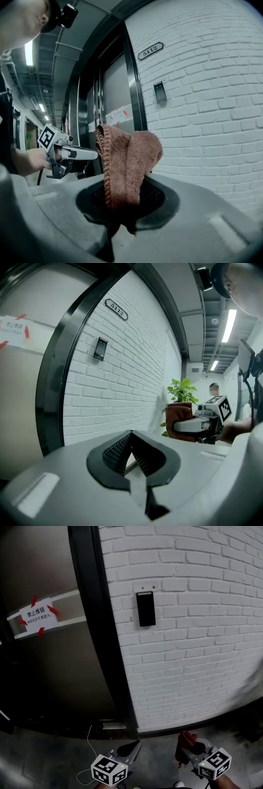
depth at the cloth at column 127, row 162	72 mm
farther object (the point at column 149, row 114 | the point at column 199, row 160)	the point at column 149, row 114
the point at column 178, row 167 depth estimate	453 mm
depth of the point at column 138, row 180	68 mm
